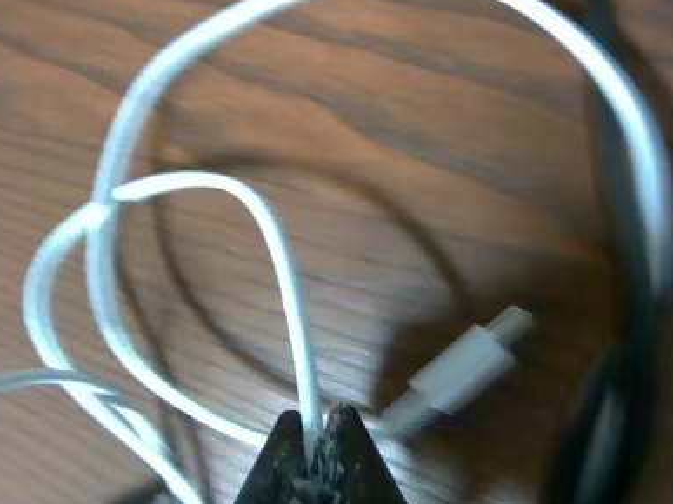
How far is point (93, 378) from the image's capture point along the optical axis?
142 mm

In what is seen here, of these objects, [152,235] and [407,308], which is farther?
[152,235]

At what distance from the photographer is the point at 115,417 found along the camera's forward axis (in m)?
0.138

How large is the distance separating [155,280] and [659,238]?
0.107 meters

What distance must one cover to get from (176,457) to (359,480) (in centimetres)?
7.5

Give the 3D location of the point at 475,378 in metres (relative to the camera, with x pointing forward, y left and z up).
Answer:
(0.109, -0.026, -0.024)

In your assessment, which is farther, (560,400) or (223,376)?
(223,376)

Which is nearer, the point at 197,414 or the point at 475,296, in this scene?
the point at 475,296

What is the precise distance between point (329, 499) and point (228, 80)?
0.098m

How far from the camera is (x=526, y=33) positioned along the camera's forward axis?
4.32 inches

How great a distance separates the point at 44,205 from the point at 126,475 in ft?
0.248

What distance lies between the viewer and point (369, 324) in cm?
11.7

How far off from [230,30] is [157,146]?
33 millimetres

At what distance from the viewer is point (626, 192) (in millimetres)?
102

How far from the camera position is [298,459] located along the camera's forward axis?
8.1 cm

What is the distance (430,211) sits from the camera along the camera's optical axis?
114mm

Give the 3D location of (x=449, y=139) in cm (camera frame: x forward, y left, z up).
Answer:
(11.4, -2.2, 2.2)

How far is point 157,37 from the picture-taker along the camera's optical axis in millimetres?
140

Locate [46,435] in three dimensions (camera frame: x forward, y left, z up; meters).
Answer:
(0.146, 0.079, -0.050)

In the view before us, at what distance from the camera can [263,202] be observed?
126 mm

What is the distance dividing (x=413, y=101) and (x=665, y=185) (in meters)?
0.048
